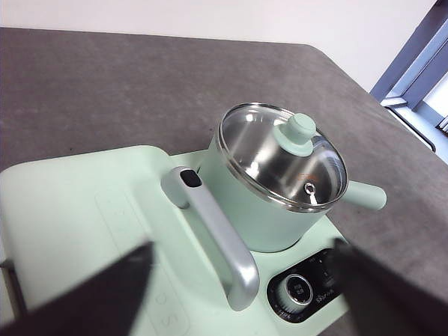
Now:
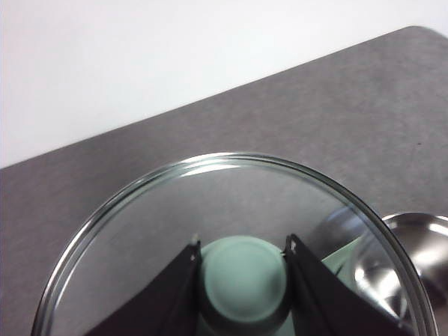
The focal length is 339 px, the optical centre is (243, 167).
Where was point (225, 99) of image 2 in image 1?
[137, 40]
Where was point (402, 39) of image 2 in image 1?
[298, 50]
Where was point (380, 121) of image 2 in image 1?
[268, 94]
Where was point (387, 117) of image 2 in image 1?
[274, 93]
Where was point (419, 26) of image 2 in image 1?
[312, 46]
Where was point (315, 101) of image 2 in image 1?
[219, 66]
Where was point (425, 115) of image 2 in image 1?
[303, 101]
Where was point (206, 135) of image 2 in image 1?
[111, 58]
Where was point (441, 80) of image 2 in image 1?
[320, 83]
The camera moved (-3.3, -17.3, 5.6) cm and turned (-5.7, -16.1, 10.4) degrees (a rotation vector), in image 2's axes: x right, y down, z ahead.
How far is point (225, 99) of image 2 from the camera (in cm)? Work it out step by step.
Same point in image 1: (137, 40)
Lens distortion: small
Without the rotation = (137, 40) rotated by (5.7, 16.1, -10.4) degrees = (209, 21)
Shift in y = 21 - 99 = -78 px
Pixels from centre = 21 - 167 = -146 px
Depth = (focal length * move down - pixels from centre * move ahead) / shift = (339 * (-17.3) - (-146) * 5.6) / (-78) = (-5864.7 - (-817.6)) / (-78) = -5047.1 / (-78) = 64.7 cm
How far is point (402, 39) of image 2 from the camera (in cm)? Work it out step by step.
Same point in image 1: (298, 50)
Lens distortion: small
Without the rotation = (298, 50) rotated by (5.7, 16.1, -10.4) degrees = (378, -20)
Shift in y = -20 - 39 = -59 px
Pixels from centre = -20 - 167 = -187 px
Depth = (focal length * move down - pixels from centre * move ahead) / shift = (339 * (-17.3) - (-187) * 5.6) / (-59) = (-5864.7 - (-1047.2)) / (-59) = -4817.5 / (-59) = 81.7 cm
